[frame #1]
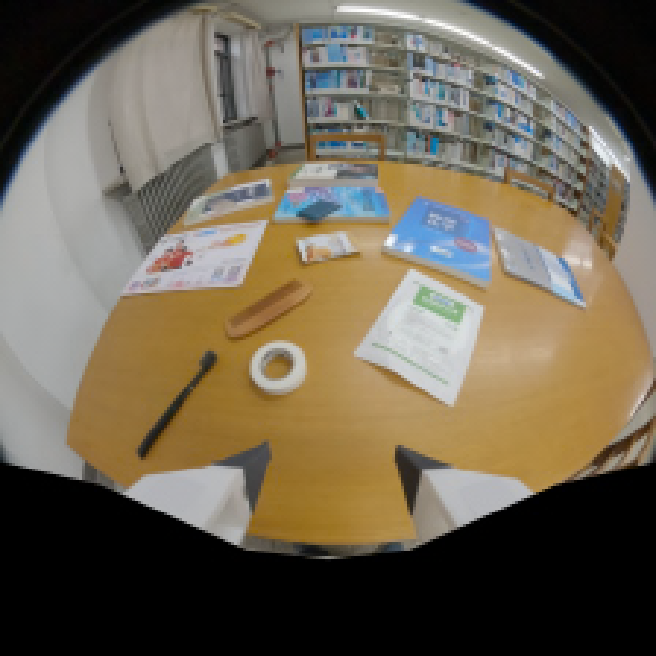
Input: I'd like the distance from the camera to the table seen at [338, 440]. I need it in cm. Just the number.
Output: 24.6
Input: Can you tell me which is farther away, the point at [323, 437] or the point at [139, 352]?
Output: point at [139, 352]
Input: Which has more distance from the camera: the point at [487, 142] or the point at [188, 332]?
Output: point at [487, 142]
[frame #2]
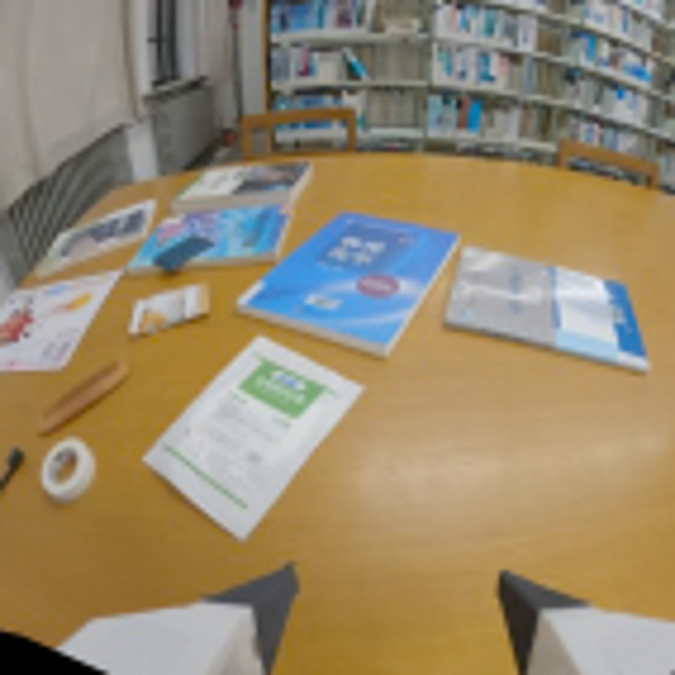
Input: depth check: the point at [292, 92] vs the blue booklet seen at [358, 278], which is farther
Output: point at [292, 92]
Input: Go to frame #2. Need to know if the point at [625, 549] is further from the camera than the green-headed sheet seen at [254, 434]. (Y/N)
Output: N
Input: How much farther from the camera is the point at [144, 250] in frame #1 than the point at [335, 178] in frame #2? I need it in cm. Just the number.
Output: 64.1
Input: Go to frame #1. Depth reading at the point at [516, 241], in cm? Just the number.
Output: 46.5
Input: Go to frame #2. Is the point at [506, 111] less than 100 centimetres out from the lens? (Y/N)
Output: N
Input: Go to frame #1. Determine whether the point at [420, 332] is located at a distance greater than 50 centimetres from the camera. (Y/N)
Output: N
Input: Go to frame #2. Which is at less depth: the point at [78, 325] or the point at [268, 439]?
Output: point at [268, 439]
